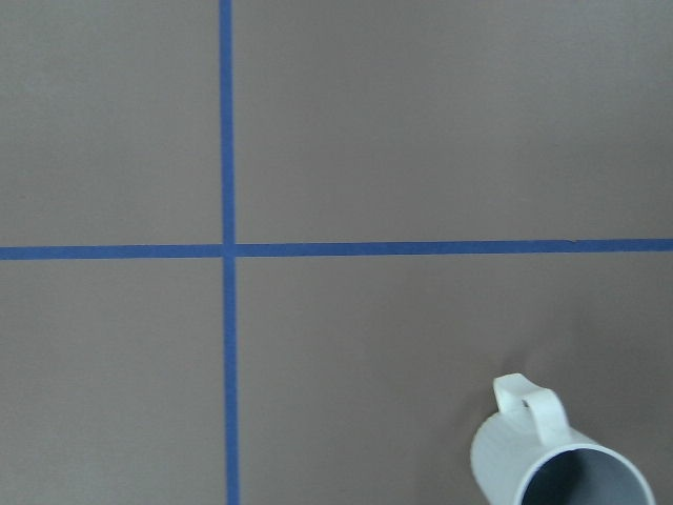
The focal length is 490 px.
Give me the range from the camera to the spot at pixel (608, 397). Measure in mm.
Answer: 373 millimeters
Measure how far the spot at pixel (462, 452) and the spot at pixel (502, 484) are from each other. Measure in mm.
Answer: 74 millimeters
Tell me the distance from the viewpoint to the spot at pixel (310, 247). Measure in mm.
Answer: 376 millimeters
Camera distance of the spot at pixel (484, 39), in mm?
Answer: 384 millimeters
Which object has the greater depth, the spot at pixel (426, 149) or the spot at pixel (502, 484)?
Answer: The spot at pixel (426, 149)
